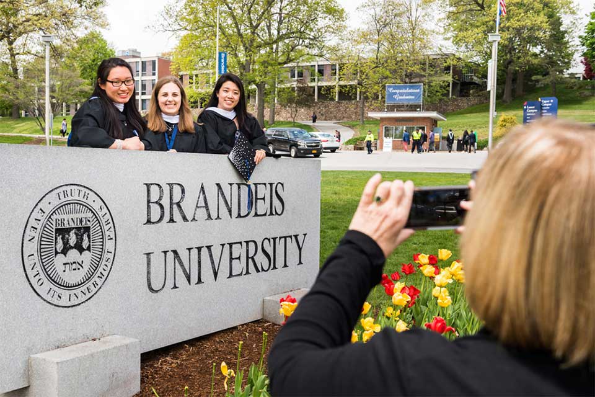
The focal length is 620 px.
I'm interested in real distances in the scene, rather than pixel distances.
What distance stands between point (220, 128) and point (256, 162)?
46 centimetres

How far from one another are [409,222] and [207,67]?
132ft

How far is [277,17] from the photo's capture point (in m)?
40.2

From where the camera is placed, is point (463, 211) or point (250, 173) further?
point (250, 173)

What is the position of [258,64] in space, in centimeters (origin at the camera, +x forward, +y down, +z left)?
(4044, -875, 254)

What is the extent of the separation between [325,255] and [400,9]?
170 ft

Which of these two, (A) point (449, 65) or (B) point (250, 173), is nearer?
(B) point (250, 173)

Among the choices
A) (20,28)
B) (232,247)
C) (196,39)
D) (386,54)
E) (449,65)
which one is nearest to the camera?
(232,247)

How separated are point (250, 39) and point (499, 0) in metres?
18.9

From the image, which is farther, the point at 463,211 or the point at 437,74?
the point at 437,74

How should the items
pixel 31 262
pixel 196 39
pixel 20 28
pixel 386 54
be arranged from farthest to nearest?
pixel 386 54 > pixel 196 39 > pixel 20 28 > pixel 31 262

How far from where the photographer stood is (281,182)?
5.29 m

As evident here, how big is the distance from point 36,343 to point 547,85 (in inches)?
2734

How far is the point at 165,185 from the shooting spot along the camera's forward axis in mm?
4188

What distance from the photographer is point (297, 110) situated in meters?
68.4

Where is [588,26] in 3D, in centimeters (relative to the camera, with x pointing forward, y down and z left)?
(5716, -1586, -2694)

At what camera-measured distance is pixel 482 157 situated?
3044cm

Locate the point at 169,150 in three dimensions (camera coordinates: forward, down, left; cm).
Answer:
(463, -36, 96)

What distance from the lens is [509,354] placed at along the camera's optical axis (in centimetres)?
105

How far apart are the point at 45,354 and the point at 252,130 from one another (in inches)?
100

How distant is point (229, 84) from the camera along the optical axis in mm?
5035

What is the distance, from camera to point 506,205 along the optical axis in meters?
1.01

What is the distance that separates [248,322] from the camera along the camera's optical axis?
5078 mm
